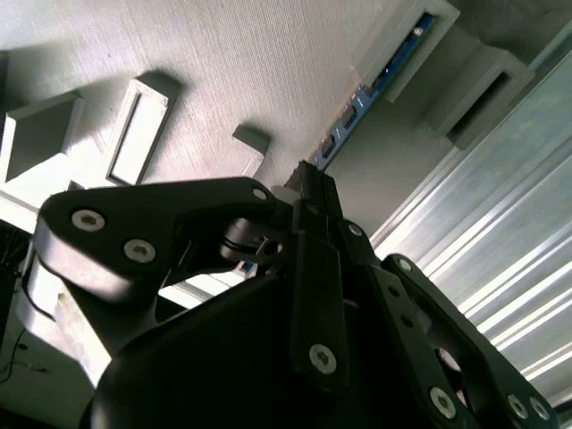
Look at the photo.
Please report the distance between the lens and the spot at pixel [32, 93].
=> It's roughly 16.6 cm from the lens.
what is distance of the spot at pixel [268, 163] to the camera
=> About 17.4 cm from the camera.
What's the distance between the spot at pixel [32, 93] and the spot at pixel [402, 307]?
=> Straight line: 18.6 cm.
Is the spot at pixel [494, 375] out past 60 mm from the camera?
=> Yes
